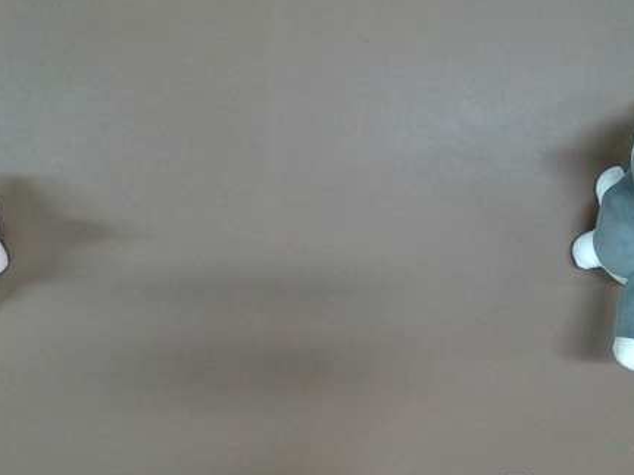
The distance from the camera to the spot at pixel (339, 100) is 619 millimeters.
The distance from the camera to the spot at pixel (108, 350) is 677 millimeters.
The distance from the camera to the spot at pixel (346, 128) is 621 millimeters.
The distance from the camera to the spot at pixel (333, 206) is 630 millimeters.
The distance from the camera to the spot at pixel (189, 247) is 653 millimeters.
